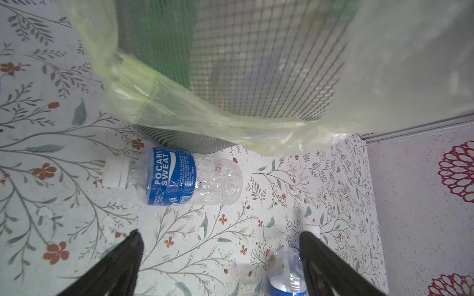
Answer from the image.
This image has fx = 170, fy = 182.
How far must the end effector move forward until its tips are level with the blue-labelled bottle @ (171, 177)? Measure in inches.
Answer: Roughly 3.0 in
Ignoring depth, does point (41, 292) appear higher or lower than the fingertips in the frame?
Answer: Lower
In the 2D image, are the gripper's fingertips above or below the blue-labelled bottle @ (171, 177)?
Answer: Below
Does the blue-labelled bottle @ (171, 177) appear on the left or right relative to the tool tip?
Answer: Left
